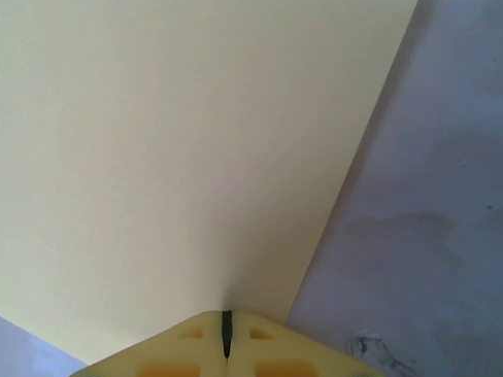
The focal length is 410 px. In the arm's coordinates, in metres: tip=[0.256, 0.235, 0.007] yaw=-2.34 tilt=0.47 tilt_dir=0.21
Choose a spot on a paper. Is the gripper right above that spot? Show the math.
Paper: pixel (175, 126)
Going straight down, the gripper lands at: (231, 331)
Error right in the image: about -0.013 m
Error up in the image: about 0.047 m
Image right, in the arm's axes = (cos(yaw), sin(yaw)) = (cos(-2.34), sin(-2.34)) = (-0.696, -0.718)
Image up, in the arm's axes = (-sin(yaw), cos(yaw)) = (0.718, -0.696)
Move = error right * image right + error up * image up = -0.013 * (-0.696, -0.718) + 0.047 * (0.718, -0.696) = (0.043, -0.023) m
Target = tip + move = (0.256, 0.235) + (0.043, -0.023) = (0.299, 0.212) m
Distance to move = sqrt(0.043^2 + (-0.023)^2) = 0.049 m
Lined up (within 0.02 m)? 0.049 >= 0.02, so no
